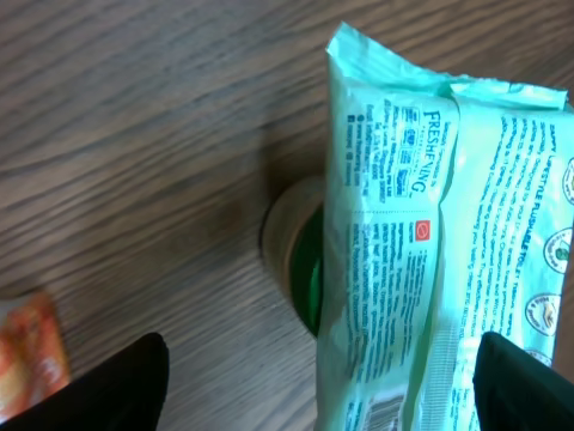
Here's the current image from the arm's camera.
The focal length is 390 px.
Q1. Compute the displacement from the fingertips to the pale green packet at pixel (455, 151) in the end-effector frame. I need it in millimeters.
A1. right 36 mm, up 44 mm, forward 22 mm

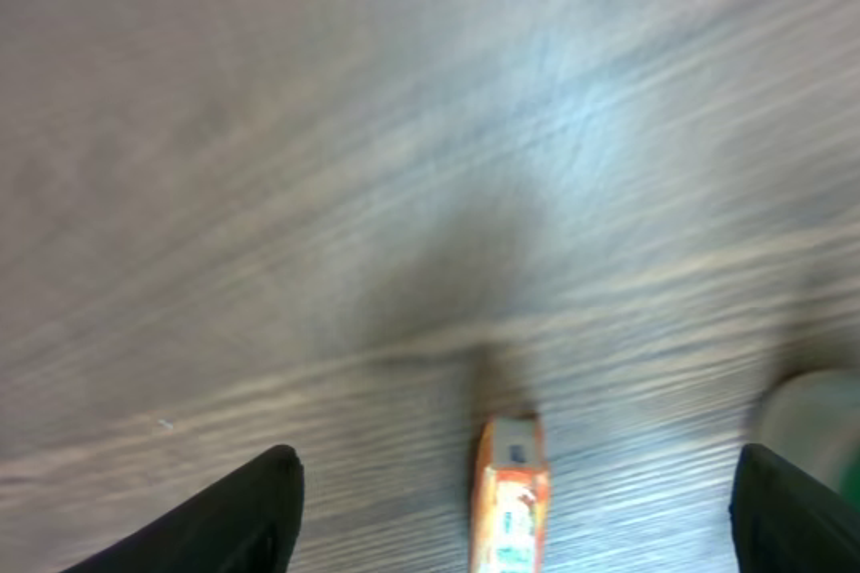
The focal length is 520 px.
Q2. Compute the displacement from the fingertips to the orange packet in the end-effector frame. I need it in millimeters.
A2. right 2 mm, down 67 mm, forward 62 mm

